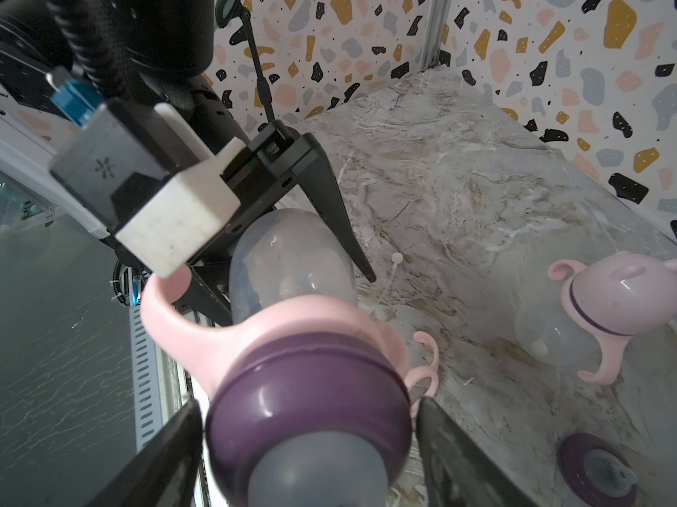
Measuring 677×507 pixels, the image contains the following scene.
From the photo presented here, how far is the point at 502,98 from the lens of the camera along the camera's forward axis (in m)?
0.692

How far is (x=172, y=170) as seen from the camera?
0.248 feet

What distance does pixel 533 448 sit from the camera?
370 millimetres

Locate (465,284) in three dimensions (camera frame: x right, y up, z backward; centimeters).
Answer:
(19.8, -4.5, -47.5)

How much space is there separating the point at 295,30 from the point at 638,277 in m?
0.688

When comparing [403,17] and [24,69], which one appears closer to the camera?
[24,69]

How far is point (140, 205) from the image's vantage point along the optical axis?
76 mm

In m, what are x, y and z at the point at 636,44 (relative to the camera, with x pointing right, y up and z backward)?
(0.442, 0.293, -0.471)

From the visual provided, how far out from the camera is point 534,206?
21.39 inches

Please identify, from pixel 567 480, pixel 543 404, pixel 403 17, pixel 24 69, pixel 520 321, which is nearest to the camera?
pixel 24 69

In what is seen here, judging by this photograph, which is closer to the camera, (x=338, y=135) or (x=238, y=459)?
(x=238, y=459)

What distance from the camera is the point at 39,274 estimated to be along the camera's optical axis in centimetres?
50.9

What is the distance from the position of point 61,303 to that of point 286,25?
68.8cm

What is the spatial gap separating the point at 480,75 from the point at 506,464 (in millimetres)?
739

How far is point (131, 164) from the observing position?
0.241ft

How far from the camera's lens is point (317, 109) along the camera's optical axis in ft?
2.557

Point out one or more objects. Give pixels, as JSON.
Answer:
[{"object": "pink two-handled ring", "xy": [202, 348]}]

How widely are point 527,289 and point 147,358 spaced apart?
606 millimetres
